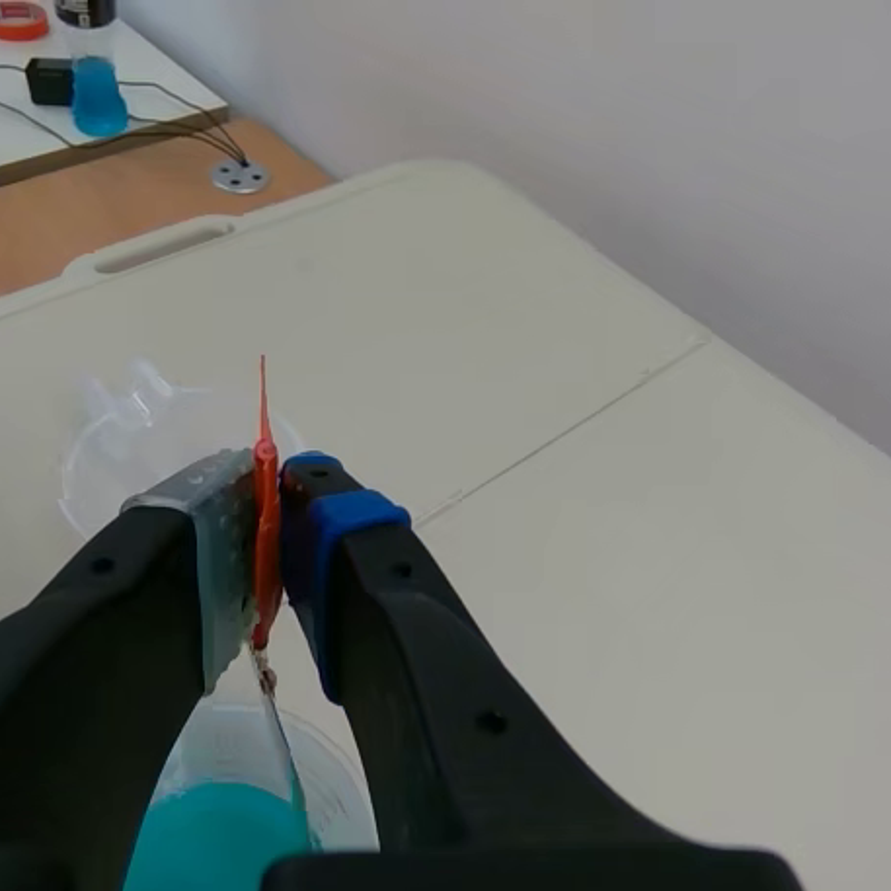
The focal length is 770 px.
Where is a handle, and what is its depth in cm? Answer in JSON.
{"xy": [166, 242], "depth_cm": 54.1}
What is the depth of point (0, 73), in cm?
106.4
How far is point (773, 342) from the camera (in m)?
0.64
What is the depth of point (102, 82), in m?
0.97
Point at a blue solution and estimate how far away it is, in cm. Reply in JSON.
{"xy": [100, 116], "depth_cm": 99.6}
